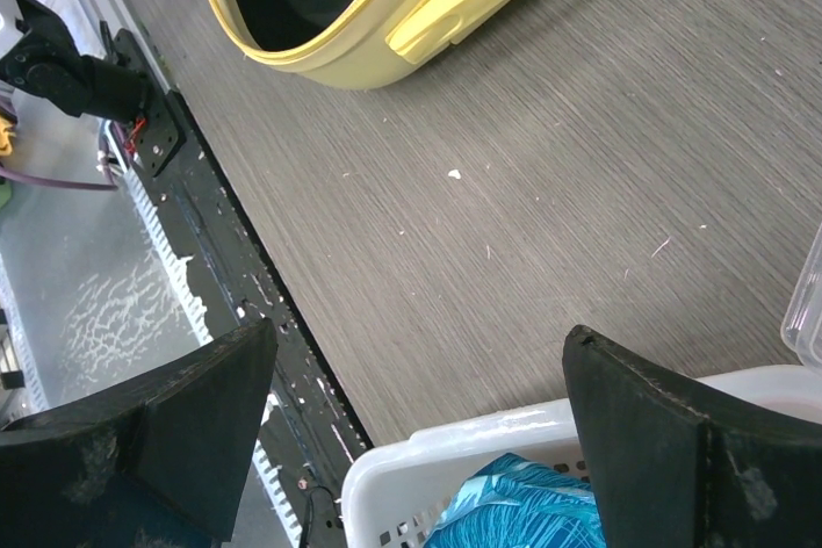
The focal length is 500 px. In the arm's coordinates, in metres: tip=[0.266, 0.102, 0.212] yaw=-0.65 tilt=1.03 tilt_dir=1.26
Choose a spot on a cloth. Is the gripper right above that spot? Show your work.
Cloth: pixel (520, 504)
Spot straight below the gripper: (573, 320)
Error right in the picture ≈ -0.004 m
Error up in the picture ≈ -0.084 m
Picture right, in the arm's axes = (cos(yaw), sin(yaw)) = (cos(-0.65), sin(-0.65)) = (0.796, -0.605)
Picture up, in the arm's axes = (-sin(yaw), cos(yaw)) = (0.605, 0.796)
Move = error right × picture right + error up × picture up = -0.004 × (0.796, -0.605) + (-0.084) × (0.605, 0.796) = (-0.054, -0.064) m
Target = tip + move = (0.266, 0.102) + (-0.054, -0.064) = (0.212, 0.038) m
Distance to move = √((-0.054)² + (-0.064)²) = 0.084 m
Lined up (within 0.02 m)? 0.084 ≥ 0.02, so no
